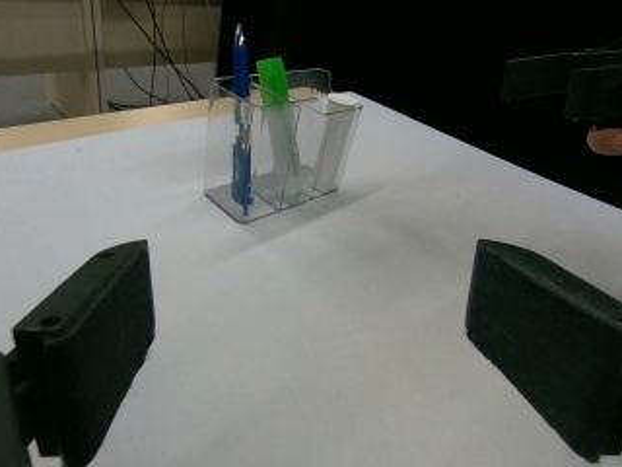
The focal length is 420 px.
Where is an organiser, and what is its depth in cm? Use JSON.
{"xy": [278, 144], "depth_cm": 32.4}
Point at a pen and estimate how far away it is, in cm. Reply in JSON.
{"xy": [241, 150], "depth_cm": 31.9}
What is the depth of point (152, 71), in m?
1.947
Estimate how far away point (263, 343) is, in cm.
25.5
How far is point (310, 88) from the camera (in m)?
0.393
